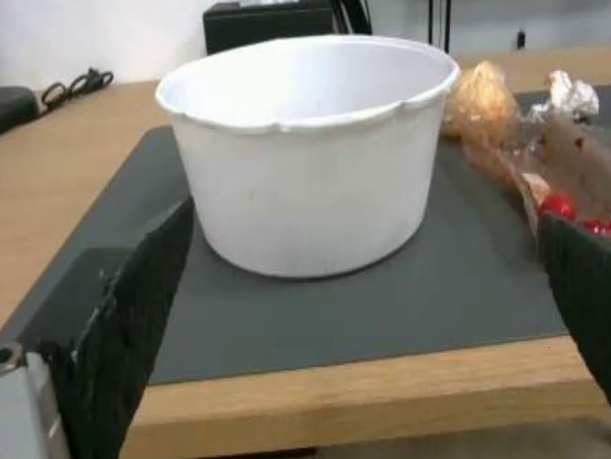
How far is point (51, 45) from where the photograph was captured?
2.727ft

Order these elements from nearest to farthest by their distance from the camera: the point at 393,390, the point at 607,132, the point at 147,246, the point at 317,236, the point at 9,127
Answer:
the point at 147,246
the point at 393,390
the point at 317,236
the point at 607,132
the point at 9,127

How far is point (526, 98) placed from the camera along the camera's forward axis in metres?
0.560

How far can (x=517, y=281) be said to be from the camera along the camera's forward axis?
285mm

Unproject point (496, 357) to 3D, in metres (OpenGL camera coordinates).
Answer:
(0.106, -0.053, -0.240)

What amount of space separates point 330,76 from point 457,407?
28.8 cm

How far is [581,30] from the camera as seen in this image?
9.552 ft

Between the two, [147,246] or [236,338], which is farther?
[236,338]

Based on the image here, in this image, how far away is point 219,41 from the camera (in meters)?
0.699

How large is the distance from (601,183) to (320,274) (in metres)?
0.228

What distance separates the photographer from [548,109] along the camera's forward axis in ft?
1.631

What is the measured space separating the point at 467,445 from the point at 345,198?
3.477 feet

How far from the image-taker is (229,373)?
0.830 feet

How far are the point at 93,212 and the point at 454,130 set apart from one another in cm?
36.2

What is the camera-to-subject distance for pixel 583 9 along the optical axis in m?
2.869

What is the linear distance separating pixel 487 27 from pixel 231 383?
10.306 feet

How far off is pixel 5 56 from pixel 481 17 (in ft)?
9.190

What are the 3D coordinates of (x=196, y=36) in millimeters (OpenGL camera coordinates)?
(-197, 264, -820)

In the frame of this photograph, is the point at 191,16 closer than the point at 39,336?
No

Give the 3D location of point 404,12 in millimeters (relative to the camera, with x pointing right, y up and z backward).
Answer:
(650, 1061, -2866)

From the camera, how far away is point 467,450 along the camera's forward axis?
114.8cm

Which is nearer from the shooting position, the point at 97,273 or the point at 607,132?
the point at 97,273

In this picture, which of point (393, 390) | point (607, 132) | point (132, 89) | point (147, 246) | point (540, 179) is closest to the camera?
point (147, 246)
